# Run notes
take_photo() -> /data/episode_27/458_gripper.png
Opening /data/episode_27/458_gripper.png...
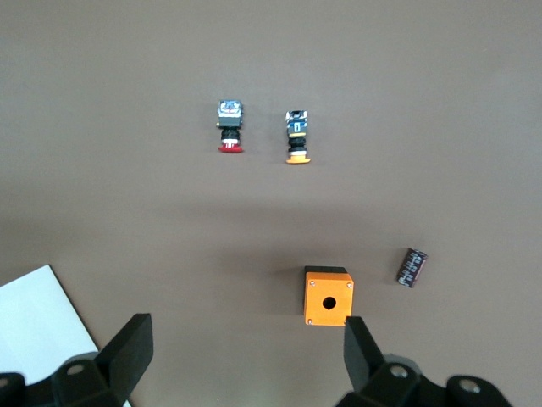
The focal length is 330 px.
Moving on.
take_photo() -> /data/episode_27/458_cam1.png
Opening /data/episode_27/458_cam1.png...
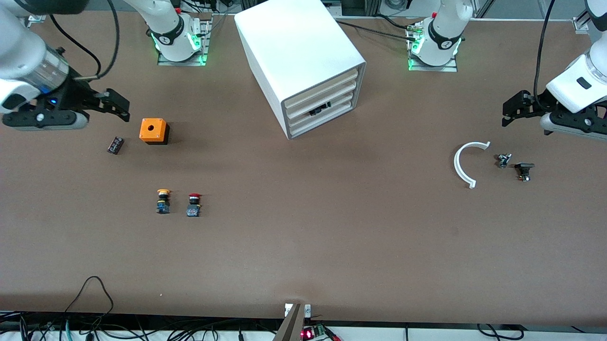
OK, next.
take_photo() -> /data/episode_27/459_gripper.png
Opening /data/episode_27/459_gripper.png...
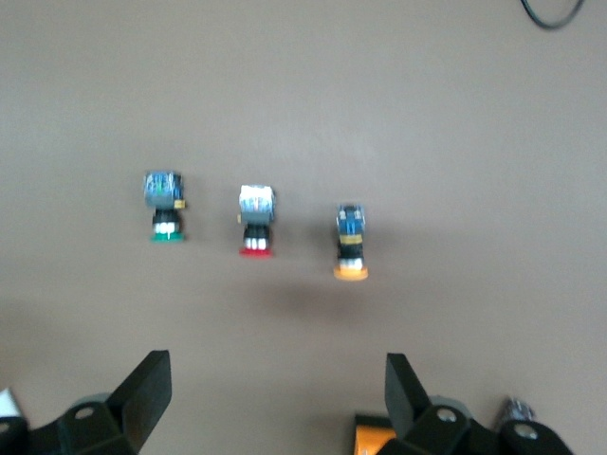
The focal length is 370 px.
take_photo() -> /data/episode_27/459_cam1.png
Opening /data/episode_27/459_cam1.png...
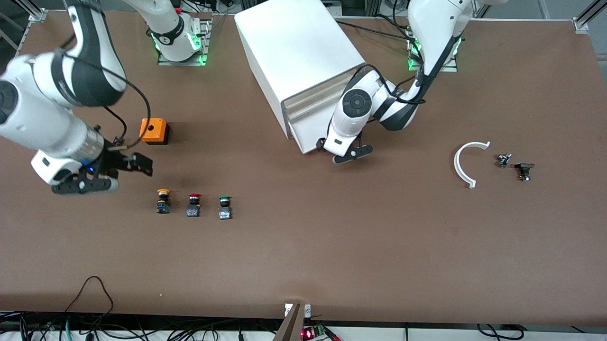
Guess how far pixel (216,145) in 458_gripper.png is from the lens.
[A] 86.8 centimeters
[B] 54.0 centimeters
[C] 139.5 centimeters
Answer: [B]
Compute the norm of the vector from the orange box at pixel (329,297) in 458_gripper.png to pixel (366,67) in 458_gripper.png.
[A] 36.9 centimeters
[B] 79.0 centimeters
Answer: [A]
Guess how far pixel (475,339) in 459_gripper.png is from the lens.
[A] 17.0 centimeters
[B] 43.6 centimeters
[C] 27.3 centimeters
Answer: [B]
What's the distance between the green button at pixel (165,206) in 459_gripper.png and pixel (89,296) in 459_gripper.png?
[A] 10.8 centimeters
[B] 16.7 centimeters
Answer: [B]
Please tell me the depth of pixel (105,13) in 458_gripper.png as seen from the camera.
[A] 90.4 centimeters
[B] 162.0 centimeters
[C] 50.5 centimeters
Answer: [C]
